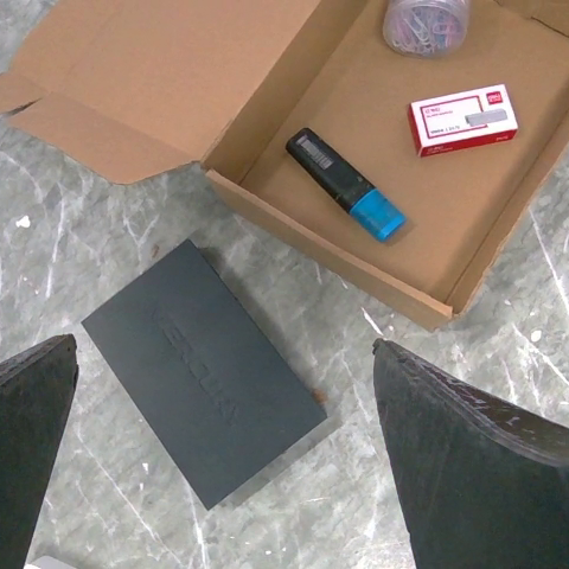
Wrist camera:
(1) Which is nearer the fingertip pads, the small red-and-white carton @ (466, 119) or the marker @ (340, 180)?
1. the small red-and-white carton 2. the marker
Solution: 2. the marker
